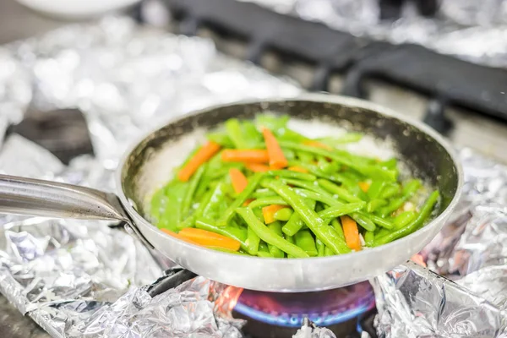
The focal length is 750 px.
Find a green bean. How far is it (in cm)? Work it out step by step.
Position in the image: (345, 160)
Endpoints: (280, 141), (395, 177)
Size in pixels = sqrt((395 - 280)^2 + (177 - 141)^2) = 121 px
Physical size ≈ 8.9 cm
Depth = focal length * physical size / size in pixels = 750 * 8.9 / 121 = 55.2 cm
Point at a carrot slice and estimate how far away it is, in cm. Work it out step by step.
Position in the image: (209, 238)
Endpoints: (179, 231), (239, 246)
Size in pixels = sqrt((239 - 179)^2 + (246 - 231)^2) = 62 px
Physical size ≈ 4.1 cm
Depth = focal length * physical size / size in pixels = 750 * 4.1 / 62 = 49.6 cm
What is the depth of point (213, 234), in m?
0.50
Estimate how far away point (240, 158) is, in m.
0.57
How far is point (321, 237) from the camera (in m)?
0.49
